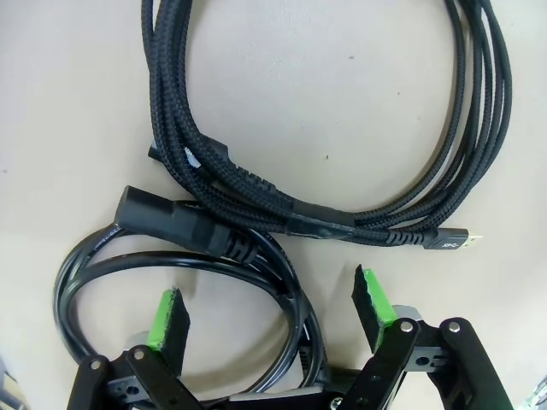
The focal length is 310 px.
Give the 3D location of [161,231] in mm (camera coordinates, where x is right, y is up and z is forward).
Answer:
(-41, -8, 106)

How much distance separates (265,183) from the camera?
0.130 metres

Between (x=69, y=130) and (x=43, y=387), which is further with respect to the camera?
(x=43, y=387)

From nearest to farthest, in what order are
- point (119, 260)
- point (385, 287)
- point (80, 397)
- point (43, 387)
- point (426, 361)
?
point (80, 397), point (426, 361), point (119, 260), point (385, 287), point (43, 387)

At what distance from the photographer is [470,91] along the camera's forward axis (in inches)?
4.99

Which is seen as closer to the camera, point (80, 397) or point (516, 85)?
point (80, 397)

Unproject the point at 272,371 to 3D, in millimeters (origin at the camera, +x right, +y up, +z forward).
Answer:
(-2, -88, 154)

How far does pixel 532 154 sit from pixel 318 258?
0.150 metres

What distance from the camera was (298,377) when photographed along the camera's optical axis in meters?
0.182

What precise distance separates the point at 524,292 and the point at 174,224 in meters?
0.249

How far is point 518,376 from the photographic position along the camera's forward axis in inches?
8.98

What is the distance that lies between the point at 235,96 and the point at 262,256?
0.070 m

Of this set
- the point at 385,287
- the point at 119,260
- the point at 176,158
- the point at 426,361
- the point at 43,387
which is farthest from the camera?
the point at 43,387

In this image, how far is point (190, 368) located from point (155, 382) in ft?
0.359

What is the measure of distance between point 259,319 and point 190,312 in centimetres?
3.8

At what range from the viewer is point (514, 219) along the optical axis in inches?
6.13

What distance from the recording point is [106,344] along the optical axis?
16.5 cm

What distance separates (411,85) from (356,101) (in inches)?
1.14

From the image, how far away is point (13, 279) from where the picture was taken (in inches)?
5.75

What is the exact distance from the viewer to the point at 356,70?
0.405 ft

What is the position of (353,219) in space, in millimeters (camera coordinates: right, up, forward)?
(35, -4, 134)

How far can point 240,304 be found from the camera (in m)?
0.159

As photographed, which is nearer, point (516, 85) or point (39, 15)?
point (39, 15)
